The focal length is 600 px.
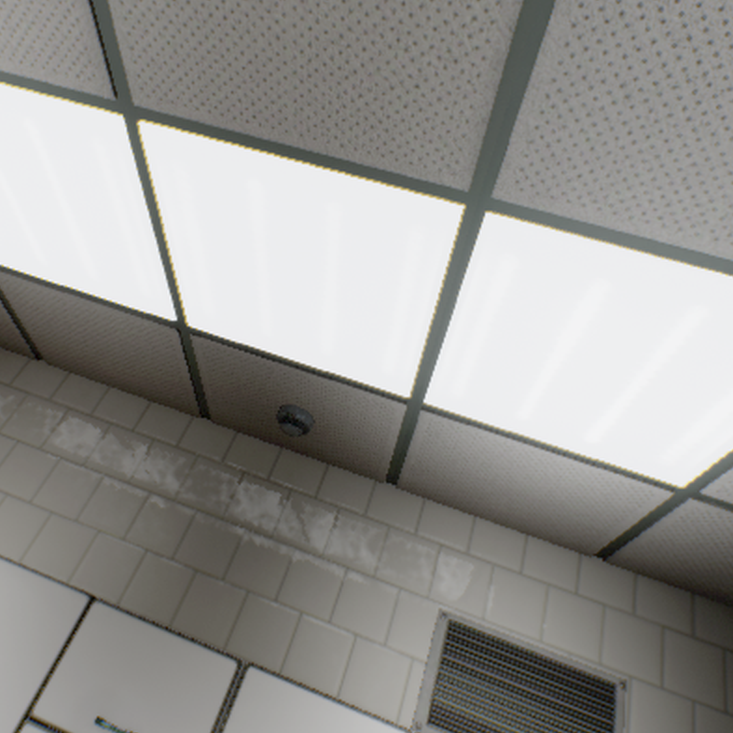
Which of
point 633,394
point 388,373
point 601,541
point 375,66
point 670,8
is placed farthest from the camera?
point 601,541

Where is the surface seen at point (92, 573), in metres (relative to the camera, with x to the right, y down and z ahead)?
(-1.22, 0.91, 2.62)

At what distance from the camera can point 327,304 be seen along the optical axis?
2.01 m

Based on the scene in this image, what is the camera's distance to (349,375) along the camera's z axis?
232 cm

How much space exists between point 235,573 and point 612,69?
2.39 meters

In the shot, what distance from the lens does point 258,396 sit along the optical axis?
2.69 metres

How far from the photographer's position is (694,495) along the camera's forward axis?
88.8 inches

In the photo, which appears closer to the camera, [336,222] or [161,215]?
[336,222]

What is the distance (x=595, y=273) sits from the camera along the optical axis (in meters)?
1.57

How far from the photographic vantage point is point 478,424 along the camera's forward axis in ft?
7.64

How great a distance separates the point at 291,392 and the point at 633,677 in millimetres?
1853

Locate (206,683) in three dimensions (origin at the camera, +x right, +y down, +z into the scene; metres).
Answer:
(-0.56, 1.08, 2.07)

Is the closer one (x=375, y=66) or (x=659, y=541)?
(x=375, y=66)

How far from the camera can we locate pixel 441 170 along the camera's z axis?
1456 millimetres

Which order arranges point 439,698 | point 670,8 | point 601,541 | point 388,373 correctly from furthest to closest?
point 601,541
point 439,698
point 388,373
point 670,8

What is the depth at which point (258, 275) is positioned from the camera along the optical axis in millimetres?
1997

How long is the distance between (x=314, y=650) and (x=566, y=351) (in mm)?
1645

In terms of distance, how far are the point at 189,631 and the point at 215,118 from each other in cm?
207

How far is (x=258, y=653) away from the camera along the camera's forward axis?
253 centimetres

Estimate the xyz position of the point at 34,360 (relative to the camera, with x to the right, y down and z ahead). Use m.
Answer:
(-1.84, -0.04, 3.19)

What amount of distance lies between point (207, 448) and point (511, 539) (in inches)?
60.6

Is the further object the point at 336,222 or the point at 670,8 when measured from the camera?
the point at 336,222

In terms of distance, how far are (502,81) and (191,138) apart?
856mm
